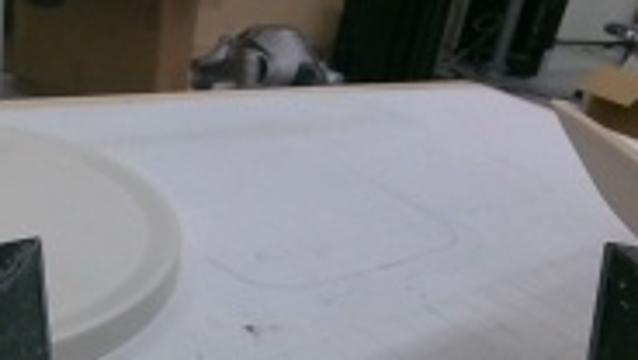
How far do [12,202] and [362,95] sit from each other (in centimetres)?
37.8

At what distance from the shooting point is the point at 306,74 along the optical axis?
2.703m

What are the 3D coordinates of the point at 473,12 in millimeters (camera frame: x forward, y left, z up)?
(3779, -725, 796)

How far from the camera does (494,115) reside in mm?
651

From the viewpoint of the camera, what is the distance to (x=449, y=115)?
620mm

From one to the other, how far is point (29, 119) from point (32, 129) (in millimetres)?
17

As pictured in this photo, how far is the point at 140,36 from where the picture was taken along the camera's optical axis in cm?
232.3

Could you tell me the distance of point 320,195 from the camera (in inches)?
15.81

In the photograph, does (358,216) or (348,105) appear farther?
(348,105)

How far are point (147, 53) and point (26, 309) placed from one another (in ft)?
7.677

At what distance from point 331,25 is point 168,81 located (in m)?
1.369

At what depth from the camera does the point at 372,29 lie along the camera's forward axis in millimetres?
3336

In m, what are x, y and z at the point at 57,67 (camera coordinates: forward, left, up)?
(2.414, 0.852, 0.365)

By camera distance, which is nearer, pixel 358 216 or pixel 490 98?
pixel 358 216

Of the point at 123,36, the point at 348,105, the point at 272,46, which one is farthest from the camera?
the point at 272,46

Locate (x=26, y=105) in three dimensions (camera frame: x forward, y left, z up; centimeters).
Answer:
(44.2, 17.6, 4.5)

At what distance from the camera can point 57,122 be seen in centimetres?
42.4

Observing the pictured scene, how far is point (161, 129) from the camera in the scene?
447mm

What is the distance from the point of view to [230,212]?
355 mm

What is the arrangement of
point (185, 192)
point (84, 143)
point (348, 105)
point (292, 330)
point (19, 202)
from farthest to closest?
1. point (348, 105)
2. point (84, 143)
3. point (185, 192)
4. point (19, 202)
5. point (292, 330)

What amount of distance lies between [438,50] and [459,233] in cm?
126.9

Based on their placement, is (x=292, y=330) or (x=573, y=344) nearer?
(x=292, y=330)

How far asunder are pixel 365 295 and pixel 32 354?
22.6cm
